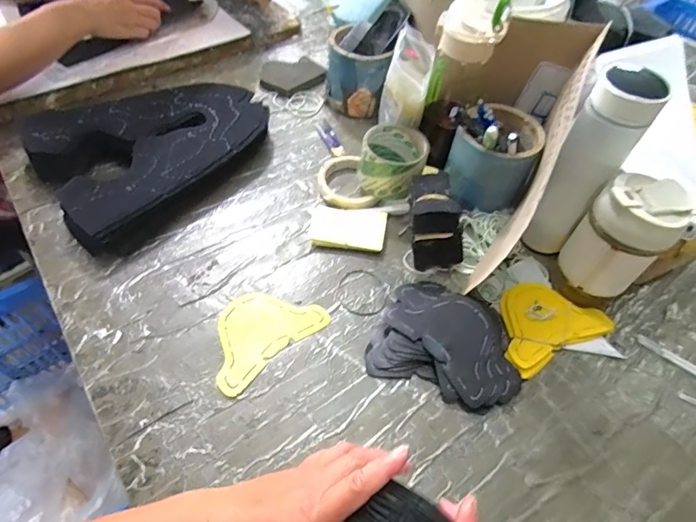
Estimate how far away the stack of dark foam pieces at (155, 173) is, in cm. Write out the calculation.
Endpoints: (63, 218), (252, 92)
Real size ≈ 31.7 cm
Size in pixels = √((252 − 63)² + (218 − 92)²) = 227 px
Focal length ≈ 450 px
Distance from the camera = focal length × real size ÷ size in pixels = 450 × 31.7 ÷ 227 = 62.8 cm
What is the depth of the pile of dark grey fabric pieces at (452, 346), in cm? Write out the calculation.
Endpoints: (372, 334), (521, 386)
Real size ≈ 17.3 cm
Size in pixels = √((521 − 372)² + (386 − 334)²) = 158 px
Distance from the camera = focal length × real size ÷ size in pixels = 450 × 17.3 ÷ 158 = 49.3 cm
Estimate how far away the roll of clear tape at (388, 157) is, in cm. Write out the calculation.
Endpoints: (393, 124), (393, 199)
Real size ≈ 10.2 cm
Size in pixels = 199 − 124 = 75 px
Distance from the camera = focal length × real size ÷ size in pixels = 450 × 10.2 ÷ 75 = 61.2 cm
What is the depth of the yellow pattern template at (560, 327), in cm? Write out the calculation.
Endpoints: (509, 362), (600, 310)
Real size ≈ 12.1 cm
Size in pixels = √((600 − 509)² + (362 − 310)²) = 105 px
Distance from the camera = focal length × real size ÷ size in pixels = 450 × 12.1 ÷ 105 = 51.9 cm
